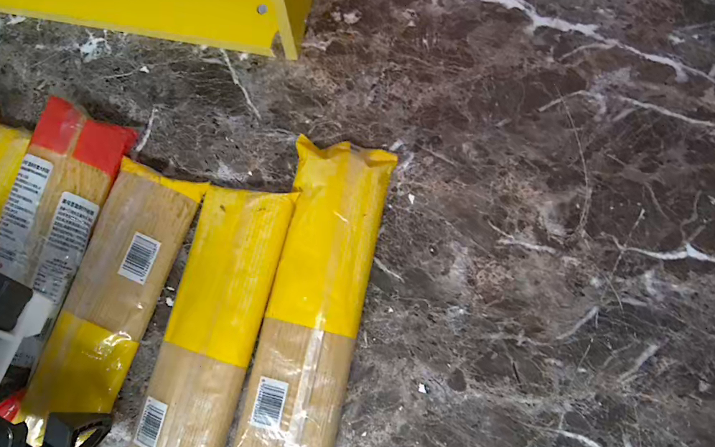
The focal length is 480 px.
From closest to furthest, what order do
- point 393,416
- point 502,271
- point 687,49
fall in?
point 393,416 → point 502,271 → point 687,49

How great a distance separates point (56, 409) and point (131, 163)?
21.5 cm

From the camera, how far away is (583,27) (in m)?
0.486

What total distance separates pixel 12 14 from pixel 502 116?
50.8 centimetres

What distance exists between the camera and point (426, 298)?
42.9 centimetres

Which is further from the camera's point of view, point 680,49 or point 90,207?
point 680,49

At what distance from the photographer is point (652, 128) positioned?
462 mm

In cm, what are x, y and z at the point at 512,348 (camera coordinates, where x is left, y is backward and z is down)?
(-13.1, -41.8, 10.1)

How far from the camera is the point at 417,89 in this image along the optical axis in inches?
18.71

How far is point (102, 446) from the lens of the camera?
399 millimetres

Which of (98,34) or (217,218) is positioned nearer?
(217,218)

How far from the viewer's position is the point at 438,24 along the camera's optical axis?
49.0cm

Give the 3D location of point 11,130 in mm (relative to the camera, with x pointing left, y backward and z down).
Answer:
(331, -445, -82)

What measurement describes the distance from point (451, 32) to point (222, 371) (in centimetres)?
35.8

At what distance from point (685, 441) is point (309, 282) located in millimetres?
327

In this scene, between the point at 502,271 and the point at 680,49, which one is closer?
the point at 502,271

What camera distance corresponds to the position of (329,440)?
1.251 feet

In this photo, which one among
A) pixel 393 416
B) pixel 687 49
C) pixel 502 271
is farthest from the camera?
pixel 687 49

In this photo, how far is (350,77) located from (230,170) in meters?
0.141

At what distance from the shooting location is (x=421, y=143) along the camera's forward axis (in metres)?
0.463

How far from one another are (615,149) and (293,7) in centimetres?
30.5

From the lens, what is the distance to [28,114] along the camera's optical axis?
47.6 centimetres

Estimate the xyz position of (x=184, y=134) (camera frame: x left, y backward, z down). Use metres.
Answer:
(0.169, -0.468, -0.079)
